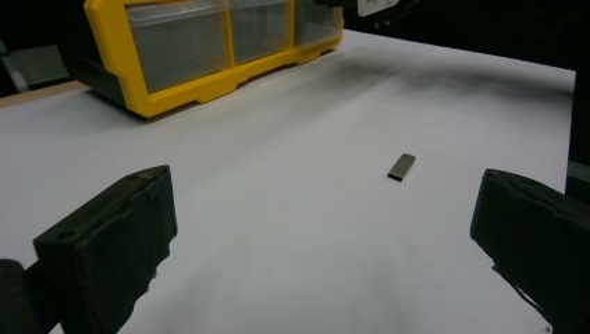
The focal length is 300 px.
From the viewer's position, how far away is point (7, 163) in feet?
0.813

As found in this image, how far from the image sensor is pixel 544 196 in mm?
70

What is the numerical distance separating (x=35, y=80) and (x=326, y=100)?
153.0cm

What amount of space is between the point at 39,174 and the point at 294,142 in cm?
21.0

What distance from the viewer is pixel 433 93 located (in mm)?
393

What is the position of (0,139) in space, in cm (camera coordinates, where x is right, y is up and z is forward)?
(-27.2, 2.5, 27.7)

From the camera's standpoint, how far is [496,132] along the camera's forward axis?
31.2 centimetres

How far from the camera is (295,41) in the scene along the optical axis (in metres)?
0.460

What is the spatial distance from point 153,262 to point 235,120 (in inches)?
10.00

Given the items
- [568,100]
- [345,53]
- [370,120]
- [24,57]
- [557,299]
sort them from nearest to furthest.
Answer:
[557,299], [370,120], [568,100], [345,53], [24,57]

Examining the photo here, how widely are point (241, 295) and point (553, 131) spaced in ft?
1.179

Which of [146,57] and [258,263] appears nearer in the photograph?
[258,263]

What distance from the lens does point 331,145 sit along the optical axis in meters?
0.284

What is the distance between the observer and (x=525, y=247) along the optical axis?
73mm

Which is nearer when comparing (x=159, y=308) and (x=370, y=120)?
(x=159, y=308)

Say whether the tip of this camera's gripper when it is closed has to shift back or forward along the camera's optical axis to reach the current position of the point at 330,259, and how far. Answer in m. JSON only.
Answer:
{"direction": "forward", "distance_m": 0.066}

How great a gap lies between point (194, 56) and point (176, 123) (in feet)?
0.265

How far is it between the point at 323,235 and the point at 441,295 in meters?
0.074

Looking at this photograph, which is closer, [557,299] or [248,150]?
[557,299]

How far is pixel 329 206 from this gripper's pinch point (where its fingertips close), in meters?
0.107

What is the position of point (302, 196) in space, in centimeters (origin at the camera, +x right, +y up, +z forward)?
(0.6, -2.2, 22.5)

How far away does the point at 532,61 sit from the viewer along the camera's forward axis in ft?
1.735

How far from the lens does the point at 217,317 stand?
0.150 meters

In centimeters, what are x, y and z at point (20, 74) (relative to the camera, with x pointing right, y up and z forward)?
(-114.7, 38.8, 125.2)

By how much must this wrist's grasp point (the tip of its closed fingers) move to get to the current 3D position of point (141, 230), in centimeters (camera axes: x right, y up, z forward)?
(-4.7, -0.8, -4.0)

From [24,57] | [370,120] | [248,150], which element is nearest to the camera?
[248,150]

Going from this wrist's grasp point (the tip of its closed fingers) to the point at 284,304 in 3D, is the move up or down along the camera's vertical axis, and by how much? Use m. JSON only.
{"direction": "down", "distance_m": 0.064}
